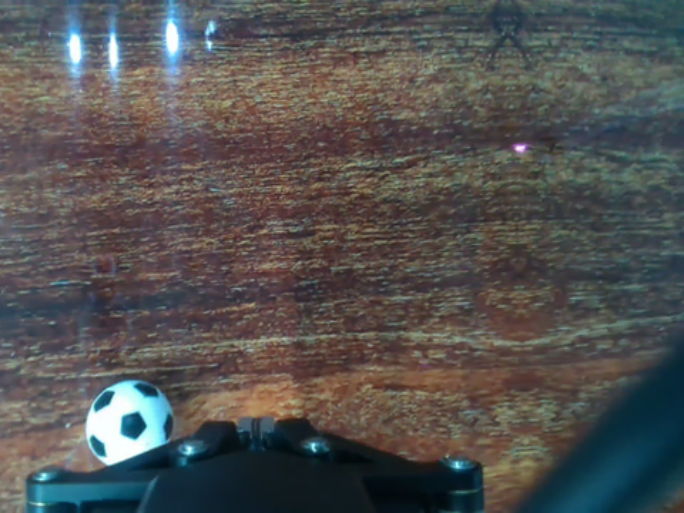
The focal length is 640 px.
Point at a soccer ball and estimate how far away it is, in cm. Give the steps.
Location: (130, 413)
Edge pixels: (86, 436), (167, 402)
Apparent size = √((167 − 86)² + (436 − 402)²) = 88 px
Real size ≈ 3.4 cm
Distance = focal length × real size / apparent size = 640 × 3.4 / 88 = 24.7 cm
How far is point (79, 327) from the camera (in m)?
0.287
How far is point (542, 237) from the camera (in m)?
0.317
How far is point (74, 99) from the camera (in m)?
0.289
